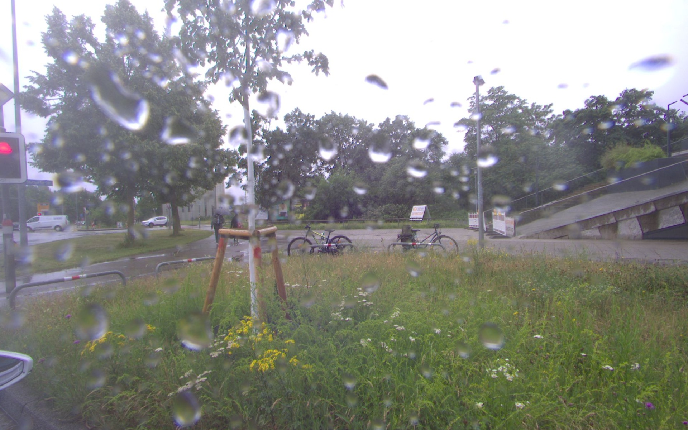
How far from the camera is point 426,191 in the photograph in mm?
41069

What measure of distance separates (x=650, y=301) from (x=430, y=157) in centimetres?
4262

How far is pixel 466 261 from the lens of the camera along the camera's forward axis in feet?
23.4

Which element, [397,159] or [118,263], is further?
[397,159]

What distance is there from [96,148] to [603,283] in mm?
18218

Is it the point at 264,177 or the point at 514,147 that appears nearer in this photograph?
the point at 514,147

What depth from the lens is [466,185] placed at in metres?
43.3

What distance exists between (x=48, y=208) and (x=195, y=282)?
244 ft

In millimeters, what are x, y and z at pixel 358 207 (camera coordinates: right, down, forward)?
(1713, -1711, 43963)

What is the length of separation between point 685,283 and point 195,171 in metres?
25.1

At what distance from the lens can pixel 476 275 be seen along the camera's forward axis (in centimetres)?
609

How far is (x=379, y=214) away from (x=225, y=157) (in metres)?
18.4

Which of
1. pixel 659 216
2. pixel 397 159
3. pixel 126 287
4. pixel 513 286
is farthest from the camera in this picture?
pixel 397 159

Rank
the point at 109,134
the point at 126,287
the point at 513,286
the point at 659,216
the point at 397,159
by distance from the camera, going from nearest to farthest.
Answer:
the point at 513,286, the point at 126,287, the point at 659,216, the point at 109,134, the point at 397,159

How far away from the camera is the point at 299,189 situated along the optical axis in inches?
1886

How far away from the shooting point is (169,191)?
2657cm

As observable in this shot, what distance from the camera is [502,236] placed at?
56.8 feet

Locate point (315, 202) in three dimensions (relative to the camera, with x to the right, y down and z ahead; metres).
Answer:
(-3.82, -2.33, 45.71)

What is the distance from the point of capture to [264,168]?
4934cm

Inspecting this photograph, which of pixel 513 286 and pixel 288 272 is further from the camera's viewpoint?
pixel 288 272

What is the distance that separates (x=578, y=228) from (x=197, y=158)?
23.3 meters

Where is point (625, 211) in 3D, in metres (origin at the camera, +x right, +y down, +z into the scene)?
(10.44, -0.34, 13.07)

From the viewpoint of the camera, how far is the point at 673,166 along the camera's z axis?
47.0 ft
